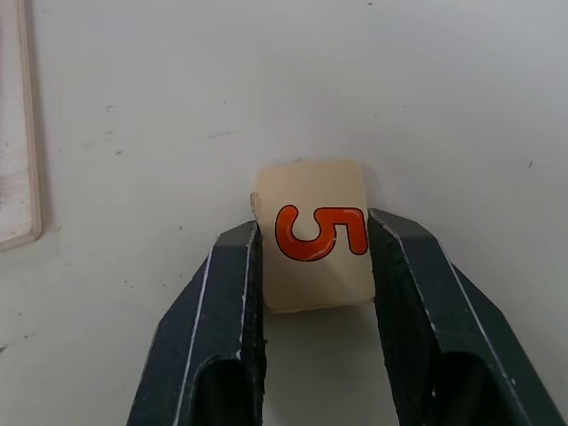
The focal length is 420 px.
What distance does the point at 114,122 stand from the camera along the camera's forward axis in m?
0.117

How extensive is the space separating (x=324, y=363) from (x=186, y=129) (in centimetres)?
7.1

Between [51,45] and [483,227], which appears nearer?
[483,227]

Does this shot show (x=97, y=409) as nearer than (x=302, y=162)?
Yes

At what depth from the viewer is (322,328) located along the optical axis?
9.4cm

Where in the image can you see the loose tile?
(314, 232)

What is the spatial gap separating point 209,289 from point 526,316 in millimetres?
71

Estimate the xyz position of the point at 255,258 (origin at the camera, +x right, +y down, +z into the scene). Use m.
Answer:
(-0.006, 0.009, 0.083)

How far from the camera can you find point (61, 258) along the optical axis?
100 mm

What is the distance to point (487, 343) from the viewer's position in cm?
6.1

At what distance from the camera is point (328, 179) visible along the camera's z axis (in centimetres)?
10.5

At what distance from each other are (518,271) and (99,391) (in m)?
0.098

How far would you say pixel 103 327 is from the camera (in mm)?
93

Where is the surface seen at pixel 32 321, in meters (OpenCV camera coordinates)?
(-0.057, 0.025, 0.094)

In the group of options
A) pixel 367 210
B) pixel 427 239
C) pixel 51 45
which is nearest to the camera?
pixel 427 239

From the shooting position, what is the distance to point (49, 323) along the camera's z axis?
0.306 feet

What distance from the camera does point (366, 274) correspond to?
0.310 ft
